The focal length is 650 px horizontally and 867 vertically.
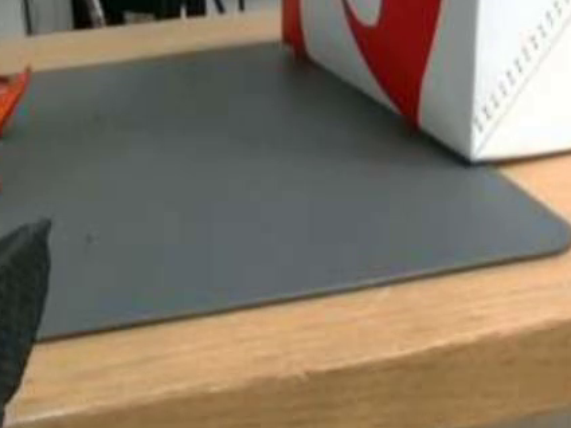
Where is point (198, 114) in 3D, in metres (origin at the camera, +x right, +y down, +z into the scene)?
(-0.052, -0.043, 0.382)

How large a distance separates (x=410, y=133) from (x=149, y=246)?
14.3 cm

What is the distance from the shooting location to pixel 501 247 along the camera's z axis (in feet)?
0.693

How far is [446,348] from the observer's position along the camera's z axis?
17.2cm

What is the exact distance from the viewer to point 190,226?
0.245 metres

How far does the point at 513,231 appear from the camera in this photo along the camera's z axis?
220mm

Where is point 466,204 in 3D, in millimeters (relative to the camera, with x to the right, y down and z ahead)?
(66, -2, 242)

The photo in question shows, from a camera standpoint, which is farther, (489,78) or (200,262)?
(489,78)

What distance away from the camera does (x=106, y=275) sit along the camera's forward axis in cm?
21.6

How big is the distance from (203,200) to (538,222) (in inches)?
4.96

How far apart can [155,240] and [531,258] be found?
0.127 metres

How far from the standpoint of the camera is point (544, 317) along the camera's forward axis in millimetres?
178

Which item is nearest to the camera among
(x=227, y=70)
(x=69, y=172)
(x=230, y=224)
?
(x=230, y=224)

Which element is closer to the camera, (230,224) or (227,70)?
(230,224)

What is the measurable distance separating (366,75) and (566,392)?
0.208 meters

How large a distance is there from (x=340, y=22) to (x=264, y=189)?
0.135 meters

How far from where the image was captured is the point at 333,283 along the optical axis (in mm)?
199

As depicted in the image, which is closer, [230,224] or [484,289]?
[484,289]

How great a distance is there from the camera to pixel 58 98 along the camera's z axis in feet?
1.469

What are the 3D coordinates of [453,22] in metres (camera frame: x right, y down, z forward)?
(0.069, -0.059, 0.272)

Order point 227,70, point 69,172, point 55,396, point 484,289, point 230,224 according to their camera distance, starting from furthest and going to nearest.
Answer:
1. point 227,70
2. point 69,172
3. point 230,224
4. point 484,289
5. point 55,396

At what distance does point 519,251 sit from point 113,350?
0.126 metres

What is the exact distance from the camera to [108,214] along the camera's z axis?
0.860ft
